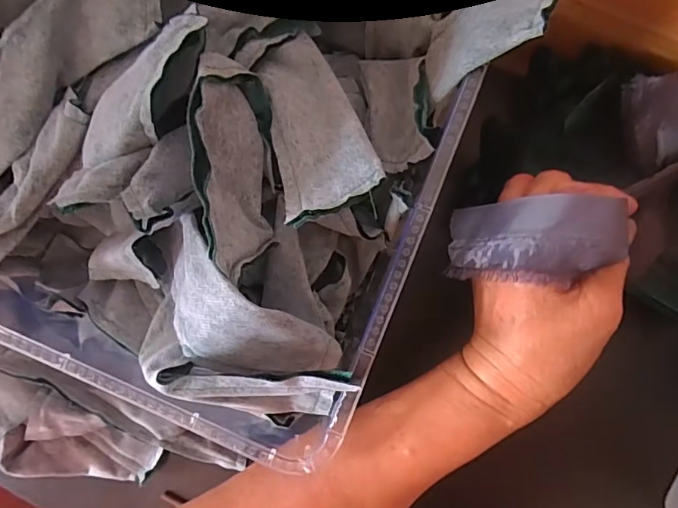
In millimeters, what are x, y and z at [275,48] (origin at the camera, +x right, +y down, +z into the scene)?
(-35, -114, 264)

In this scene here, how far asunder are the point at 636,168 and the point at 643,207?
0.03 m

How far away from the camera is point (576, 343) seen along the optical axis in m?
0.23

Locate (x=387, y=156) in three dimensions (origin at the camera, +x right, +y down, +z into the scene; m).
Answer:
(0.028, -0.057, 0.278)

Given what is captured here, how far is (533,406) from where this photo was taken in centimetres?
24.2

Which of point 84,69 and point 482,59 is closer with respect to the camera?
point 482,59

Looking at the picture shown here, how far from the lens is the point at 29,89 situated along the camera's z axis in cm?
25.4

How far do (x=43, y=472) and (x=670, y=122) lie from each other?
0.51 meters

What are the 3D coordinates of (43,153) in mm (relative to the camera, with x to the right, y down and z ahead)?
(-158, -54, 254)

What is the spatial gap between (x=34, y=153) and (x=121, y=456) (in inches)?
10.32

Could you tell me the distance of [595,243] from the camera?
21.6 cm

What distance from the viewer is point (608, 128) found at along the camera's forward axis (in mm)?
278

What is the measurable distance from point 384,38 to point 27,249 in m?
0.27

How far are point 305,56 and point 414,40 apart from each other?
71mm

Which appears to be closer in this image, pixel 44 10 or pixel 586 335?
pixel 586 335

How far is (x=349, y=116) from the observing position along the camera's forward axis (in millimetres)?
246

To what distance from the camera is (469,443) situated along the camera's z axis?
0.804ft

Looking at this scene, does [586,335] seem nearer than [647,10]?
Yes

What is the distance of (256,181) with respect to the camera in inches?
10.17

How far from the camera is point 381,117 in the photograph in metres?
0.28

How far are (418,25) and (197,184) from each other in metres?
0.16
